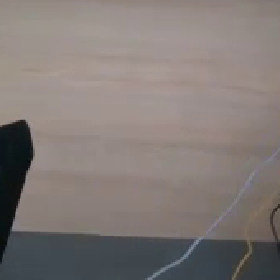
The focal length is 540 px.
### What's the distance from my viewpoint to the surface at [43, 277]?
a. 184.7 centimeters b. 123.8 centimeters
b

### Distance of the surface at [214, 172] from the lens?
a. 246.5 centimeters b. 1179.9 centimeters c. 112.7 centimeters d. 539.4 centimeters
c

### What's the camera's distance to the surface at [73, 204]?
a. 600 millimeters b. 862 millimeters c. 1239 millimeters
c

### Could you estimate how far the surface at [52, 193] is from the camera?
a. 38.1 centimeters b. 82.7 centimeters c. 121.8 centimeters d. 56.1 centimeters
c

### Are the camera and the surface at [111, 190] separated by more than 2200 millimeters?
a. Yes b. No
b

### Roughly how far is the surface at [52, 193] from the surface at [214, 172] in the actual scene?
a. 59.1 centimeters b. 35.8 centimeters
b

